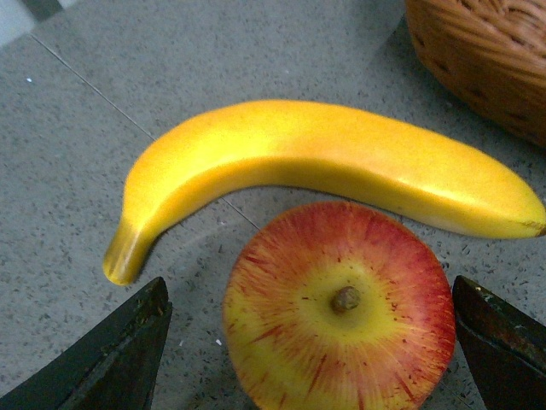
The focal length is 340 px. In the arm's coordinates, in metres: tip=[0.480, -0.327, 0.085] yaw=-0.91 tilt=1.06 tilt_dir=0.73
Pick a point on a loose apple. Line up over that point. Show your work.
Loose apple: pixel (341, 308)
Where the gripper would land: (302, 281)
Offset right in the image ≈ 0.011 m
Offset up in the image ≈ -0.010 m
Image right, in the arm's axes = (cos(yaw), sin(yaw)) = (cos(-0.91), sin(-0.91)) = (0.614, -0.790)
Image up, in the arm's axes = (-sin(yaw), cos(yaw)) = (0.790, 0.614)
Move = offset right × image right + offset up × image up = 0.011 × (0.614, -0.790) + (-0.010) × (0.790, 0.614) = (-0.001, -0.015) m
Target = tip + move = (0.480, -0.327) + (-0.001, -0.015) = (0.479, -0.342) m
Length of the move = √((-0.001)² + (-0.015)²) = 0.015 m
Lined up before moving (within 0.02 m)? 0.015 < 0.02, so yes
